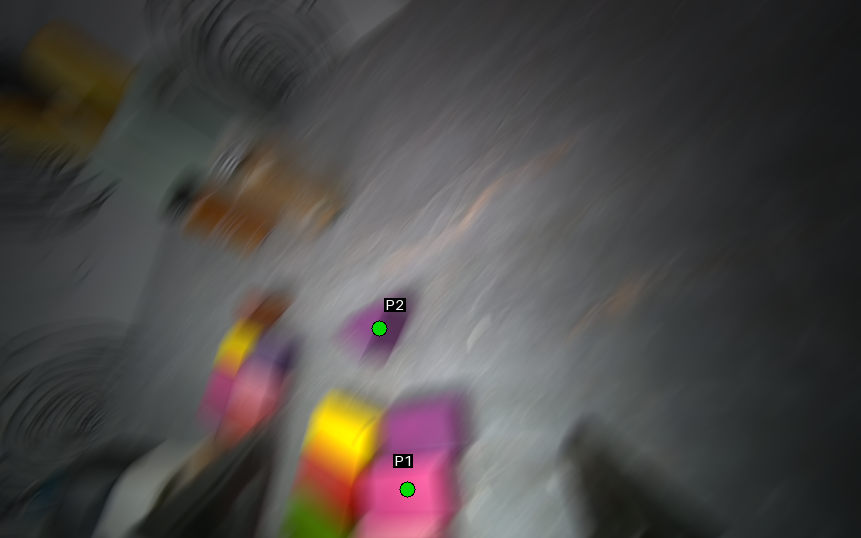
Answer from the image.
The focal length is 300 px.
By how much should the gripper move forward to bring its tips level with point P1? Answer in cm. About 4.4 cm
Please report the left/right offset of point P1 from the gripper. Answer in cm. Left: 0.9 cm
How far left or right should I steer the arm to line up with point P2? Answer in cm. Left: 3.2 cm
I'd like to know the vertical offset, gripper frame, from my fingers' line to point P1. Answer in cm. Down: 10.4 cm
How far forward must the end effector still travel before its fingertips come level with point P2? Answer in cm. About 11.0 cm
